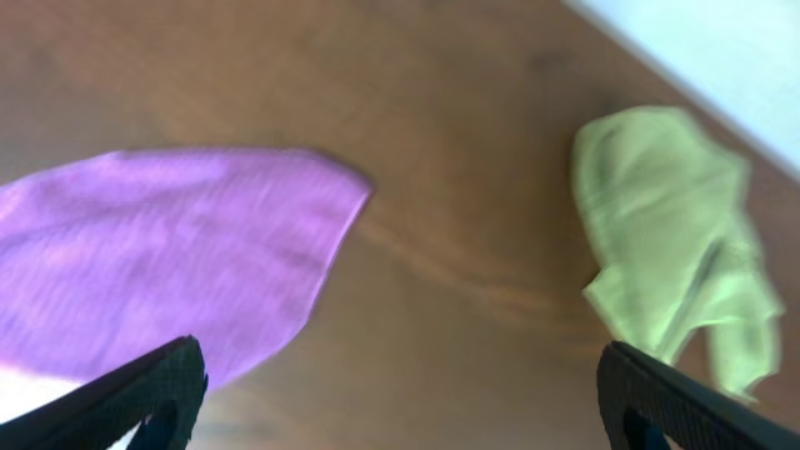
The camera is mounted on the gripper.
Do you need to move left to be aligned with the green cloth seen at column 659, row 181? No
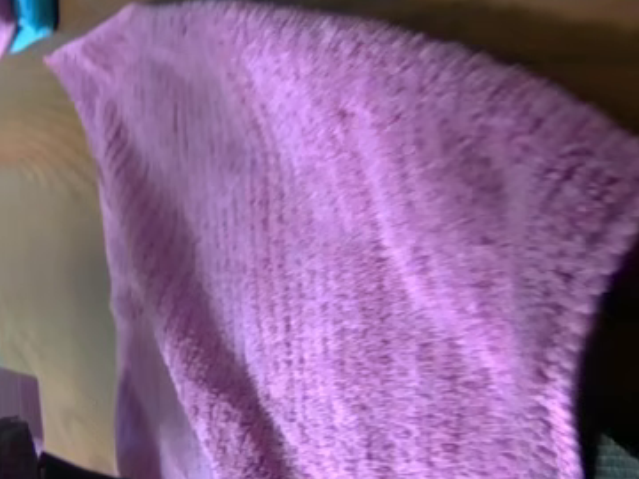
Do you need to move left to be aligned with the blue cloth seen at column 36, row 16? Yes
